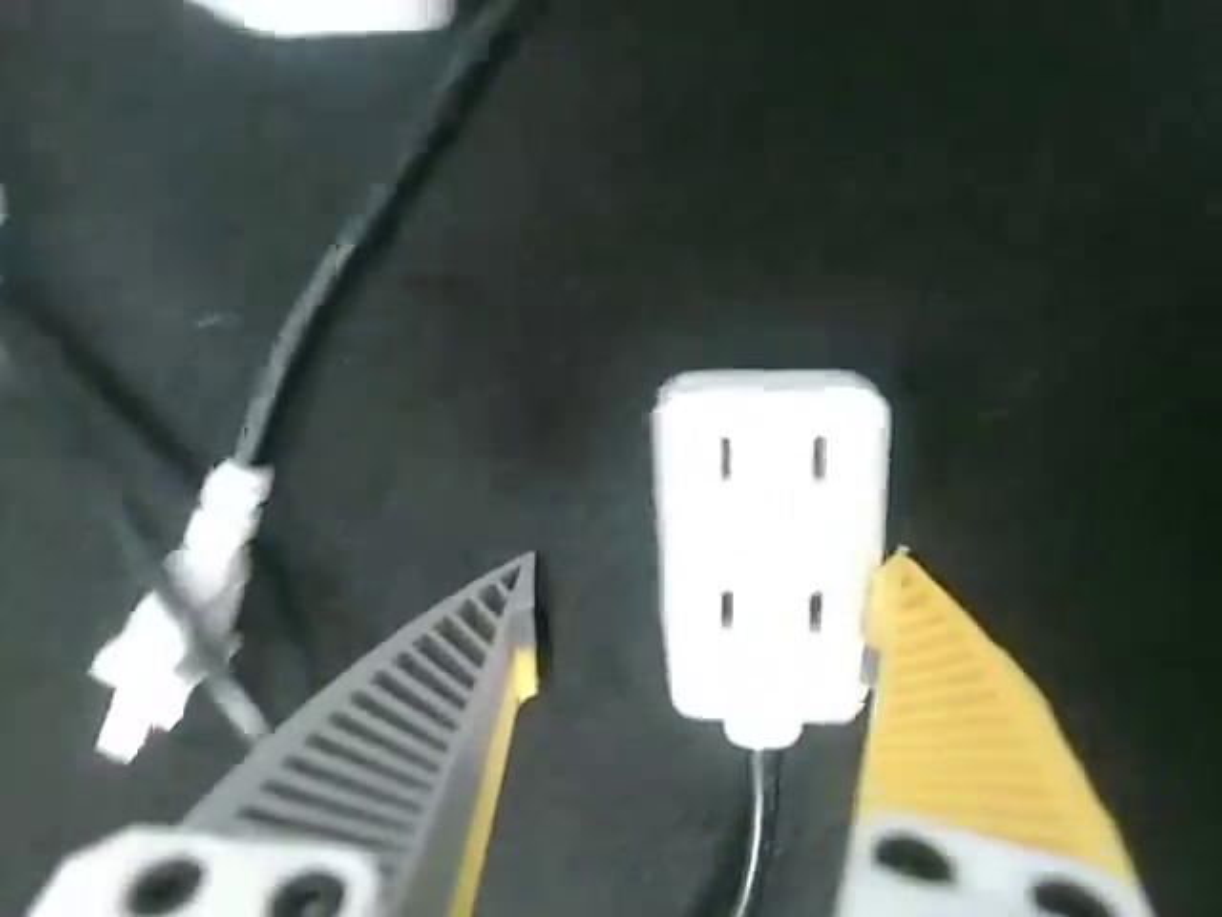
Q: I need the width of the white outlet block. (Unit: m) Roughly is fine. Answer in a sentence.
A: That'd be about 0.03 metres.
Q: How far does the white outlet block extend at its longest? (Unit: m) Roughly is fine. Answer in a sentence.
A: It comes to about 0.05 metres.
Q: How far away does the white outlet block sit from the point where this was shot? (Unit: m) Roughly is fine. Tell me briefly.
A: About 0.12 metres.
